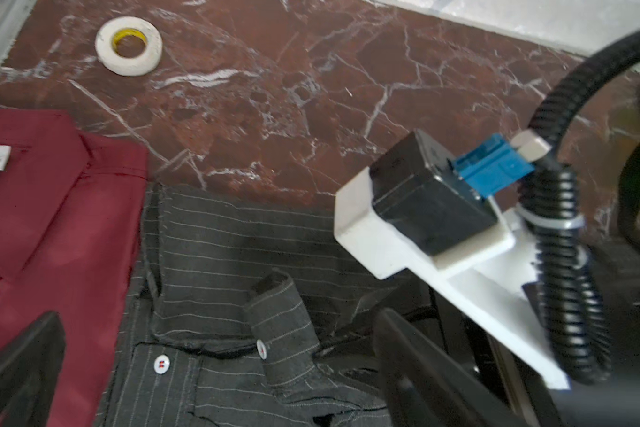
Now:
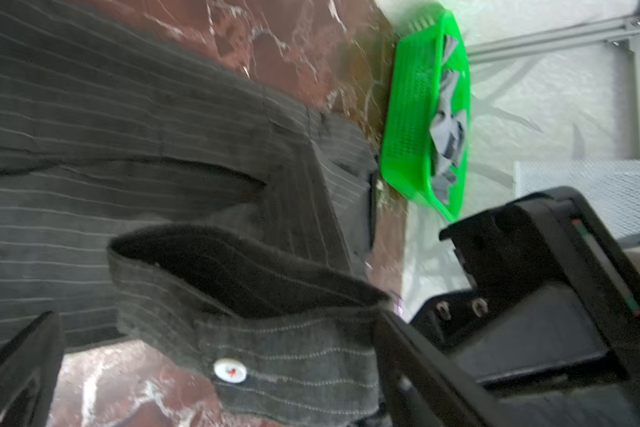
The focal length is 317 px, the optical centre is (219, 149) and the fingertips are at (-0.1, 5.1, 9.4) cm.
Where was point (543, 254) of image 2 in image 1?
out of view
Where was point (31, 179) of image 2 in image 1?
[243, 362]
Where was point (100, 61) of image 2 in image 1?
[286, 245]
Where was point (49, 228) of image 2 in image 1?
[260, 412]
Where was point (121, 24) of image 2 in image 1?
[297, 209]
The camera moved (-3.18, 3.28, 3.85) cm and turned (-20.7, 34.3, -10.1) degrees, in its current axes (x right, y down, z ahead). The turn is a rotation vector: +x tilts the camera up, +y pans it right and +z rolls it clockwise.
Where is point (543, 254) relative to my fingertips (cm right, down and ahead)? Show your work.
Match in image 1: out of view, so can't triangulate
Depth ~ 11.2 cm
Right of the camera ~ 11.5 cm
Down from the camera ~ 3.5 cm
Offset = (right, down, depth) - fingertips = (11.5, 3.5, 11.2) - (-0.1, 5.1, 9.4) = (11.6, -1.6, 1.8) cm
Would closing now pinch that exact spot? no
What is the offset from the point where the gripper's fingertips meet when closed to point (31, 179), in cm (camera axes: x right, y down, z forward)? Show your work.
Match in image 1: (243, 362)
Lens distortion: small, but non-square pixels can throw off triangulation
Depth ~ 21.0 cm
Right of the camera = (x - centre x) * depth / focal length = (31 - 219) * 21.0 / 317 = -12.5 cm
Down from the camera = (y - centre y) * depth / focal length = (179 - 149) * 21.0 / 317 = 2.0 cm
Offset = (right, down, depth) - fingertips = (-12.5, 2.0, 21.0) - (-0.1, 5.1, 9.4) = (-12.4, -3.1, 11.6) cm
Would closing now pinch that exact spot? no
